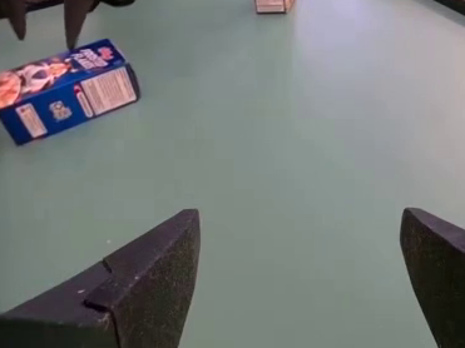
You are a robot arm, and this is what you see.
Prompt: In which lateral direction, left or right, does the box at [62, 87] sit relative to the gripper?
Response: left

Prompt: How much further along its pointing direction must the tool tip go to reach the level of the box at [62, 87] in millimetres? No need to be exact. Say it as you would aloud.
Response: two hundred seventy-five millimetres

